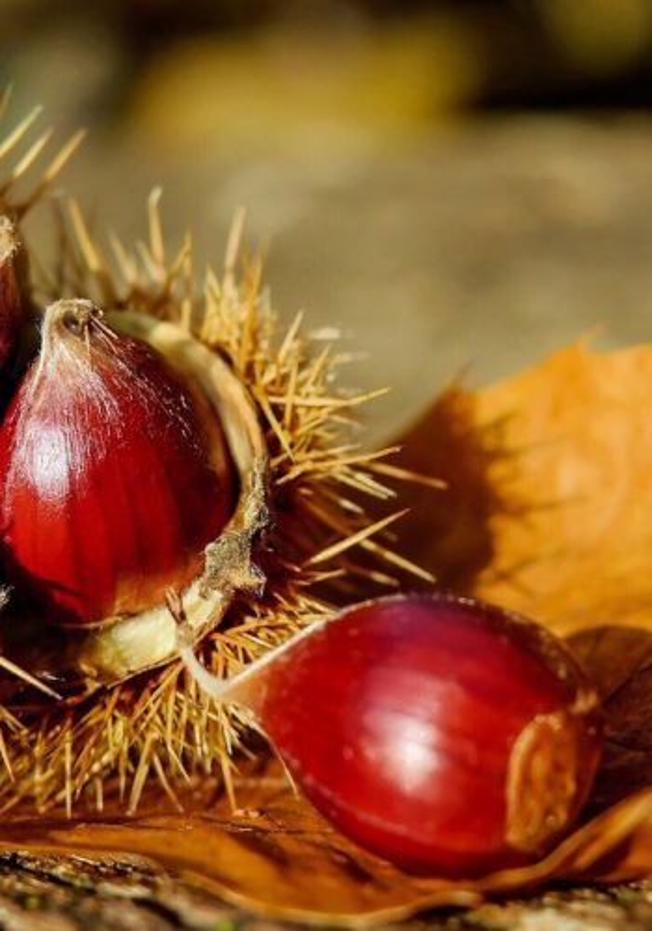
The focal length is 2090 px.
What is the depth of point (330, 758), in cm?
17.6
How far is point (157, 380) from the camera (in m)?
0.197
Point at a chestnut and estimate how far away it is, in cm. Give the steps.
Location: (431, 728)
Endpoints: (185, 658), (591, 777)
Span in pixels = √((591 - 185)² + (777 - 658)²) = 423 px
Actual span ≈ 3.5 cm
Distance = focal length × actual span / span in pixels = 2090 × 3.5 / 423 = 17.3 cm
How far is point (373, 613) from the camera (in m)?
0.182
